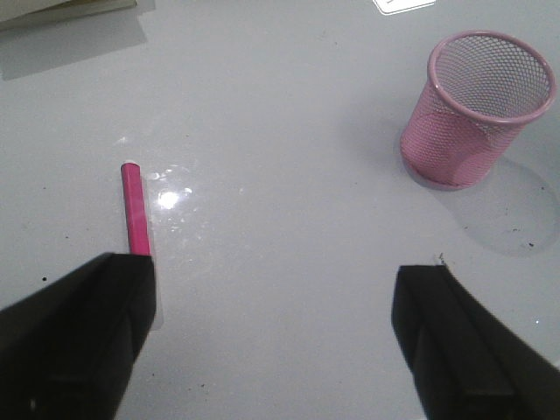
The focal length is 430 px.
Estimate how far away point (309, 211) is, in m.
0.36
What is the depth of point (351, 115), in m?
0.41
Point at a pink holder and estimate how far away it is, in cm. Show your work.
Location: (491, 85)
Edges: (428, 66), (509, 143)
Apparent size = √((509 − 428)² + (143 − 66)²) = 112 px
True size ≈ 8.3 cm
Depth = focal length × true size ÷ apparent size = 430 × 8.3 ÷ 112 = 31.9 cm
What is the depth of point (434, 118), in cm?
32.5
